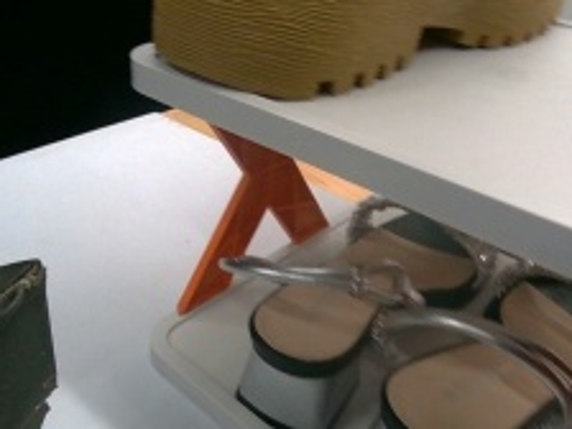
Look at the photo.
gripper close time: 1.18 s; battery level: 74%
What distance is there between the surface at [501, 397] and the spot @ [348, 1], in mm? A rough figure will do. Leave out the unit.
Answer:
171
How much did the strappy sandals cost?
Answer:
Can't tell from the photo.
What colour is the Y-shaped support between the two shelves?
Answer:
The support is orange.
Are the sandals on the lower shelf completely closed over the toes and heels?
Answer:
No, they are open sandals with thin straps.
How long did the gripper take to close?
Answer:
The gripper took 1.18 s to close.
